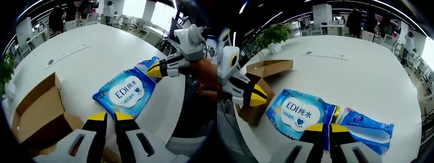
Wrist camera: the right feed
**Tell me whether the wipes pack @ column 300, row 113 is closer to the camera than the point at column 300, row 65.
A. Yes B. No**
A.

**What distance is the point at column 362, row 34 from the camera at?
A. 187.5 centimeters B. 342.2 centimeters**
A.

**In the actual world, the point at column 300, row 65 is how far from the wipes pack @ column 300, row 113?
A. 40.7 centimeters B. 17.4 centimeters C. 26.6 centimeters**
C.

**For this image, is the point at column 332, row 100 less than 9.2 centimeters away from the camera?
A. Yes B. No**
B.

